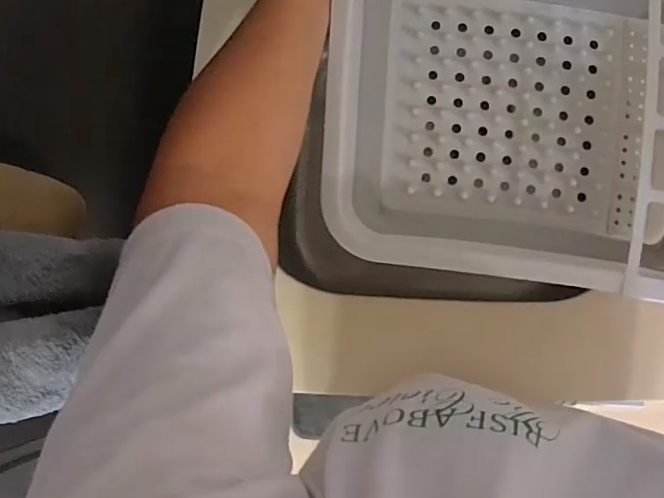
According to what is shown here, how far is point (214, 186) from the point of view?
0.969 ft

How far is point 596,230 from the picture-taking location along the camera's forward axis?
0.463 metres

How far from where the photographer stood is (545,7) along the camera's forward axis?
43.3 centimetres

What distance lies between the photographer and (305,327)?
0.500 metres

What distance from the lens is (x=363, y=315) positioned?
1.667ft

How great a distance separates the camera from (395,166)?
0.502 metres

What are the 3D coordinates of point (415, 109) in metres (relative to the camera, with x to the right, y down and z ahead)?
(0.075, -0.130, 0.487)

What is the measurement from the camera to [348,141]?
0.433m

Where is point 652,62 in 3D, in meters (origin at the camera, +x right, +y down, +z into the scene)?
(0.236, -0.152, 0.342)

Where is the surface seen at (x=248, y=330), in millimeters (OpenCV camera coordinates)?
(-34, 33, 218)

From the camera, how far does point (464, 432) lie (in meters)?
0.209

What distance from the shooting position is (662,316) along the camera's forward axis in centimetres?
45.2
